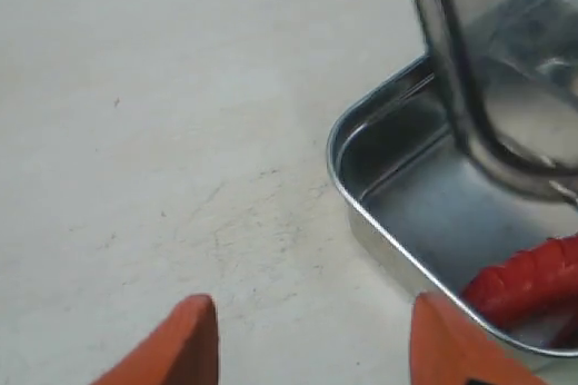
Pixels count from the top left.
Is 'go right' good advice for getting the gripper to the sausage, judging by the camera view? yes
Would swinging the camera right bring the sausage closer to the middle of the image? yes
